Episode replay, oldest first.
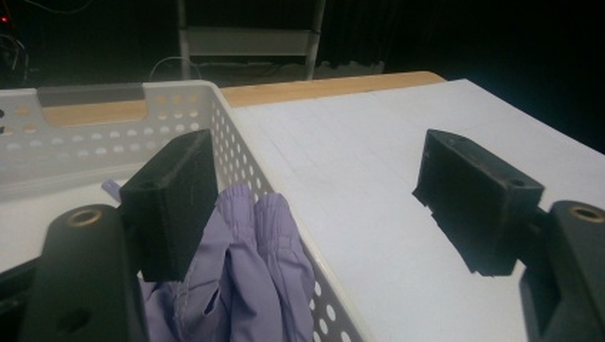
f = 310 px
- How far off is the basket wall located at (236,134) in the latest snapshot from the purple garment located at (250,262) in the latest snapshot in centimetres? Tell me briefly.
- Somewhere around 13.1 cm.
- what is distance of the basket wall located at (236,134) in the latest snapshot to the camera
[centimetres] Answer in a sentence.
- It's 25.9 cm away.
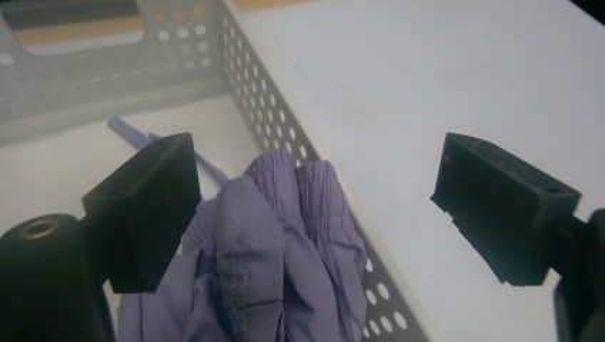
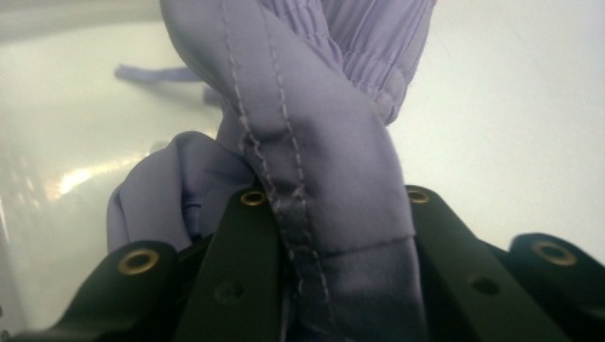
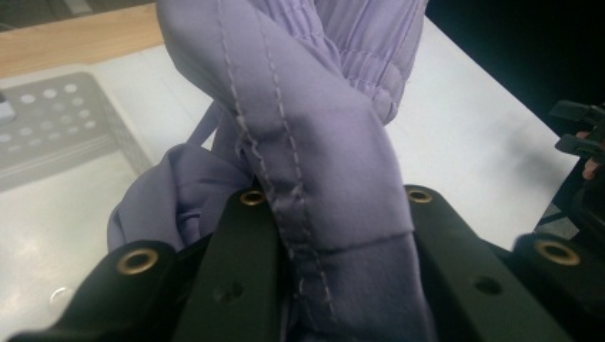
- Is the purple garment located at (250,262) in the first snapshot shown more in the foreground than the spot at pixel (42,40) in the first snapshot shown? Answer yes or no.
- Yes.
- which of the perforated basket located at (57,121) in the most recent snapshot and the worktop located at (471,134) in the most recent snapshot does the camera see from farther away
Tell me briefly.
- Probably the worktop.
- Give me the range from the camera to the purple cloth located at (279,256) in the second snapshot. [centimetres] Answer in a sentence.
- I'd estimate 11.1 cm.
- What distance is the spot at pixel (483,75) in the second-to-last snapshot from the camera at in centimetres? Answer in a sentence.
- It's 33.6 cm away.
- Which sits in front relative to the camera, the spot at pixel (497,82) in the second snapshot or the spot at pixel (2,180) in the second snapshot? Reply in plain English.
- The spot at pixel (2,180) in the second snapshot, by the look of it.
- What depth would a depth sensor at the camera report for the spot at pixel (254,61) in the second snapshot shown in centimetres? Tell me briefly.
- Looks like 21.7 cm.
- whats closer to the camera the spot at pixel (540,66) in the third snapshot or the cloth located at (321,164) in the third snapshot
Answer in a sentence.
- That would be the cloth located at (321,164) in the third snapshot.
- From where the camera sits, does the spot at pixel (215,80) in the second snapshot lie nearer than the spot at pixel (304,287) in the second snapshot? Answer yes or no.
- No.
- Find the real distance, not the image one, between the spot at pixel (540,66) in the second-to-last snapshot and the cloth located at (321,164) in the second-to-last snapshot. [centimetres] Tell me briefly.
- About 43.0 cm.
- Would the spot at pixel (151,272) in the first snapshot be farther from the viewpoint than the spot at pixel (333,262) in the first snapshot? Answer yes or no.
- No.
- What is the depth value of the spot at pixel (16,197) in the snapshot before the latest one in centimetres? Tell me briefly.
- Approximately 18.9 cm.
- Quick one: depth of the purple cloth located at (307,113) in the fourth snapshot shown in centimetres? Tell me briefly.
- Approximately 6.6 cm.
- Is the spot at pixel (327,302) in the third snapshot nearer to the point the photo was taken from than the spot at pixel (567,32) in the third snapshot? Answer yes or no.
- Yes.
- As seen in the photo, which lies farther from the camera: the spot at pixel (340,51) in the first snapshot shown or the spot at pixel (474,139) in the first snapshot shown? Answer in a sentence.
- The spot at pixel (340,51) in the first snapshot shown lies farther out.
